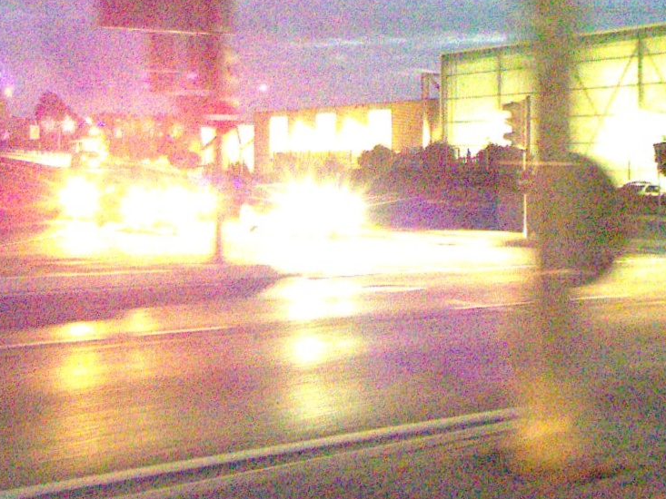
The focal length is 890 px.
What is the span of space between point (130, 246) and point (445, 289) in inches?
265

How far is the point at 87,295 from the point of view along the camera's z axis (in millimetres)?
10995

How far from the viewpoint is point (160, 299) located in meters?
10.7

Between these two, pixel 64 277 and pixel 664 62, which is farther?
pixel 664 62

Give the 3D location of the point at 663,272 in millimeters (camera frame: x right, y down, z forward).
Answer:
(5360, 298, 16325)

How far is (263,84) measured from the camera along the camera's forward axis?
48.5ft

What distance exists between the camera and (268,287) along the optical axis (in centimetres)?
1252

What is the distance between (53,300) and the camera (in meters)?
11.0

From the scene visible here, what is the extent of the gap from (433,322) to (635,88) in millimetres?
60747

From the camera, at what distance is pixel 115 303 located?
10.3 meters

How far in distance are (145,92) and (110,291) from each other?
4086 mm

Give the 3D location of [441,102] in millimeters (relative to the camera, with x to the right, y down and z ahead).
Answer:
(9023, -12229, 79120)

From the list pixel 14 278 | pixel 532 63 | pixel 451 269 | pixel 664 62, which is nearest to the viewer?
pixel 532 63

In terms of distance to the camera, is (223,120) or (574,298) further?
(223,120)

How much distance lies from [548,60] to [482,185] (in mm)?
46421

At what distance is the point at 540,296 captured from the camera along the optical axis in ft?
13.9

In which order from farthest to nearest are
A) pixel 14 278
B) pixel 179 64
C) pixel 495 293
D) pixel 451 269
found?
pixel 451 269 → pixel 179 64 → pixel 495 293 → pixel 14 278

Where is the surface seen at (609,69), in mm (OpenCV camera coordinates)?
(19201, -12459, 67371)

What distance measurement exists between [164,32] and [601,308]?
24.9 ft

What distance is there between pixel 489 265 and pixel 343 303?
6.54 metres

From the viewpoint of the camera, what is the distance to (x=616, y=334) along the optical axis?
30.8 feet

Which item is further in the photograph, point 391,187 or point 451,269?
point 391,187

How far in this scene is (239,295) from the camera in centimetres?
1134
